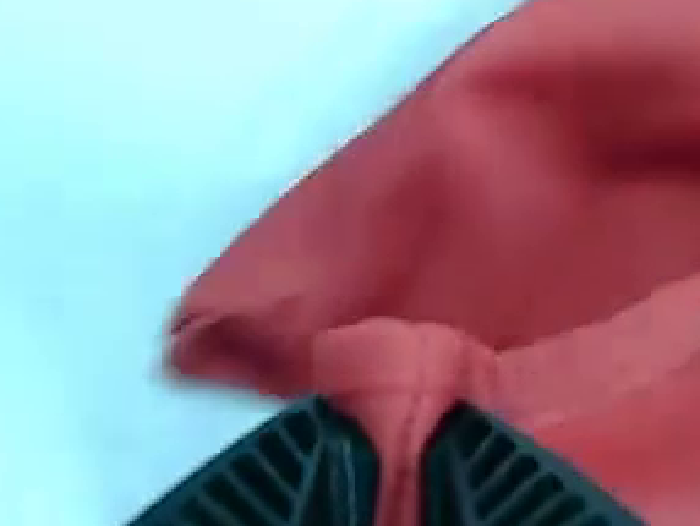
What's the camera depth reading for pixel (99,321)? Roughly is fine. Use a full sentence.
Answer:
In camera coordinates, pixel (99,321) has a depth of 24 cm.
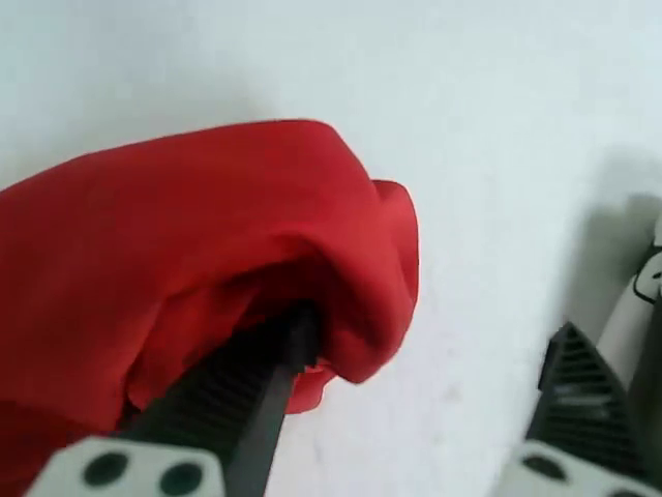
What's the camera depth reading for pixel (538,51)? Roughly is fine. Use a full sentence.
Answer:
In camera coordinates, pixel (538,51) has a depth of 23 cm.
